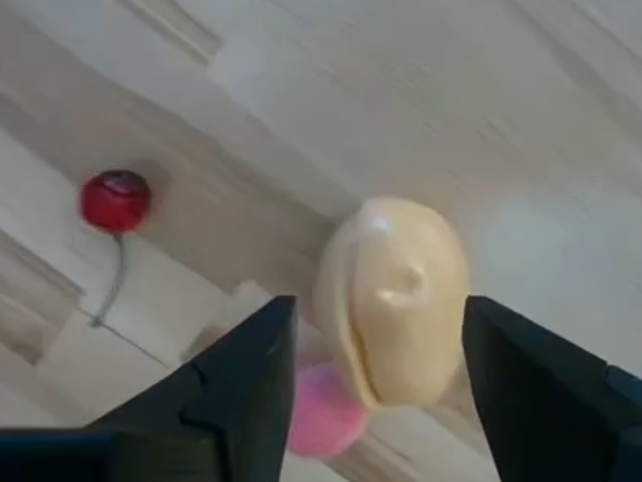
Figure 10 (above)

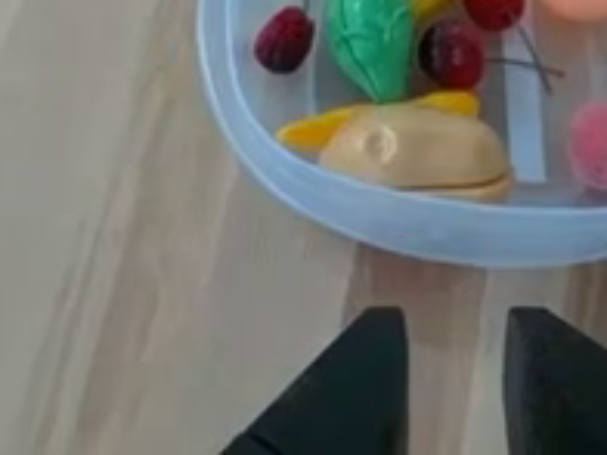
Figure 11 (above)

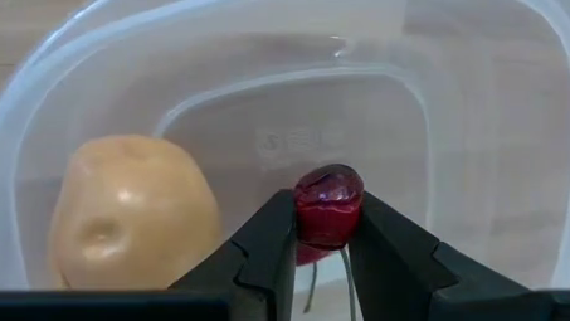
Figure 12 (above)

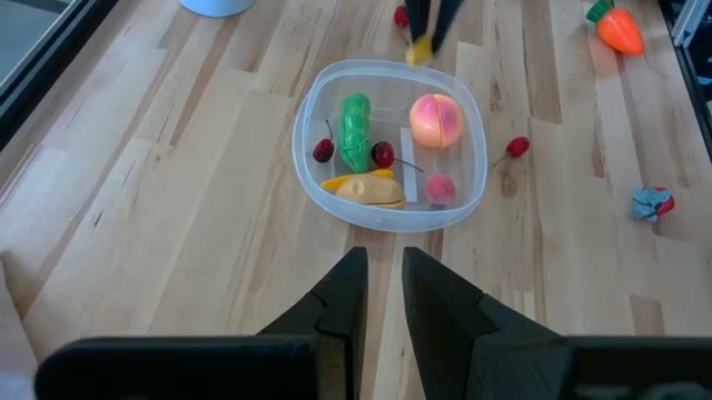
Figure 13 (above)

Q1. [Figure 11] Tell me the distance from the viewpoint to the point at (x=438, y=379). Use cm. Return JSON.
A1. {"result_cm": 31.0}

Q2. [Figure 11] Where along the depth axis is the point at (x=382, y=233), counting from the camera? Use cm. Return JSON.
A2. {"result_cm": 29.6}

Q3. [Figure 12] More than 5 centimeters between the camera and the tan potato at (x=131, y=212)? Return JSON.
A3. {"result": true}

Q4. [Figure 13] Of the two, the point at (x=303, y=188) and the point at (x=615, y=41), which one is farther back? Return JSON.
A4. {"result": "point at (x=615, y=41)"}

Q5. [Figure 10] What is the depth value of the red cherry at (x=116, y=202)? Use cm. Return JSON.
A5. {"result_cm": 16.0}

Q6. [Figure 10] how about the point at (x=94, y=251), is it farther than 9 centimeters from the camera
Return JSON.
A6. {"result": true}

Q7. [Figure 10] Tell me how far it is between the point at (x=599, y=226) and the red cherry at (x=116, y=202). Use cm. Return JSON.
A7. {"result_cm": 14.3}

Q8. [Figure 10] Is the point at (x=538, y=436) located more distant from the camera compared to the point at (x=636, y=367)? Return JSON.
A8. {"result": false}

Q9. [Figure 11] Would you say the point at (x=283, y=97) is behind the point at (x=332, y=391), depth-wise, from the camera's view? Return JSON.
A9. {"result": true}

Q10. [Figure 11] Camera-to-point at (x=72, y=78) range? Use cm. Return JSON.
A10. {"result_cm": 34.6}

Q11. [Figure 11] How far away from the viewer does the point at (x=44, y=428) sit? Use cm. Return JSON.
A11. {"result_cm": 29.9}

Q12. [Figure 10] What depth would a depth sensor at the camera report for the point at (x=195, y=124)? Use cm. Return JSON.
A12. {"result_cm": 16.3}

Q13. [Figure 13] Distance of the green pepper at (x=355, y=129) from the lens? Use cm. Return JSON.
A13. {"result_cm": 33.1}

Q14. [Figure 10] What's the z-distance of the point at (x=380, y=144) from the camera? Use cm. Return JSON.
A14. {"result_cm": 15.6}

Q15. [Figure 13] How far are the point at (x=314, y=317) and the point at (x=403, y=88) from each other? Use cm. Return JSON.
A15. {"result_cm": 33.4}

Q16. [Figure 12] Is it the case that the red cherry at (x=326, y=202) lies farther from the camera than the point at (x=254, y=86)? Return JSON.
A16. {"result": false}

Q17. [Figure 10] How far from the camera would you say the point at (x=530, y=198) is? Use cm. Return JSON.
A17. {"result_cm": 15.4}

